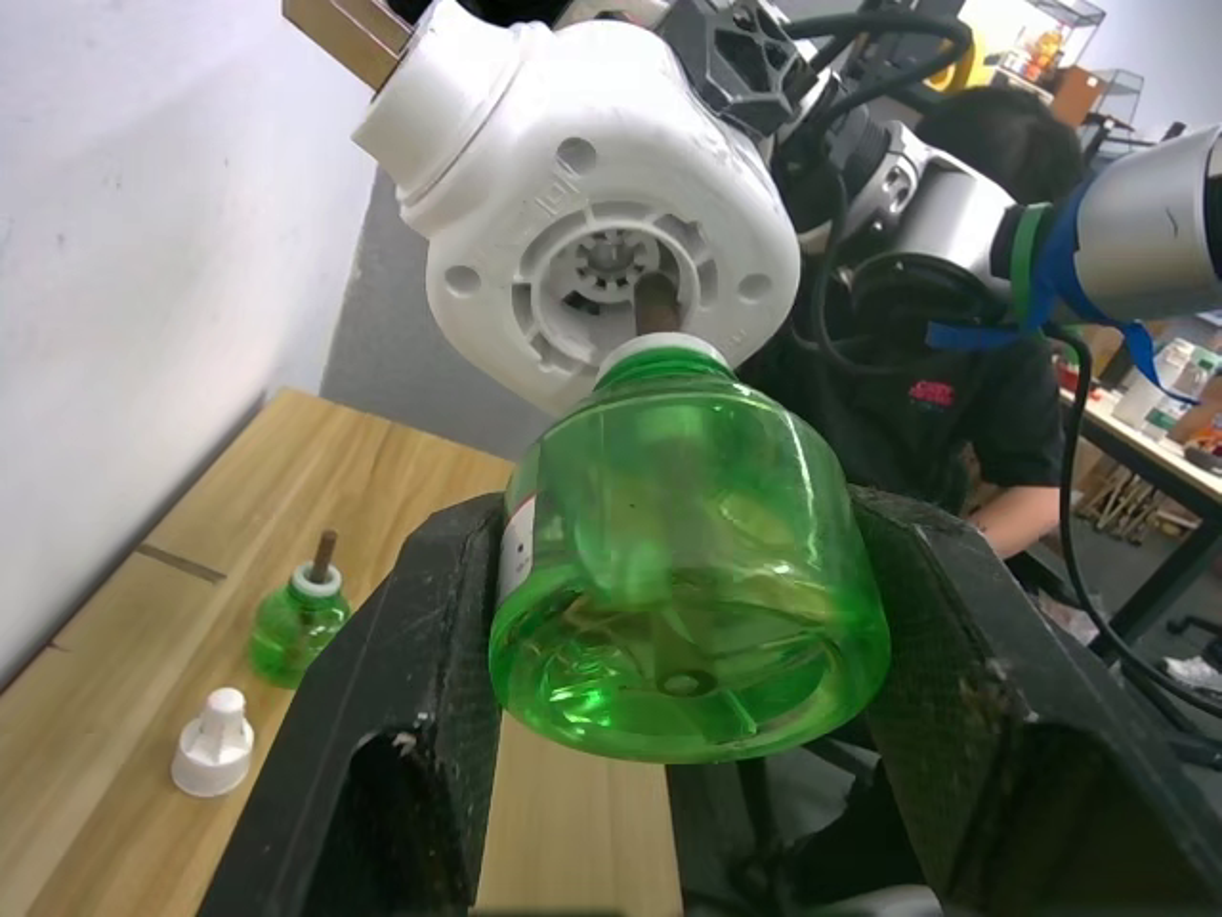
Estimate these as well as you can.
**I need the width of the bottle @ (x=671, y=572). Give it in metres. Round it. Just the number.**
0.04

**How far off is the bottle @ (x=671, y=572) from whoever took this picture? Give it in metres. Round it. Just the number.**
0.07

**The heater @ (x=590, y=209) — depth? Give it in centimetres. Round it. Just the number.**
11

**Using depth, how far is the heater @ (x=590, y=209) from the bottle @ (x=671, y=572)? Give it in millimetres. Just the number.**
63

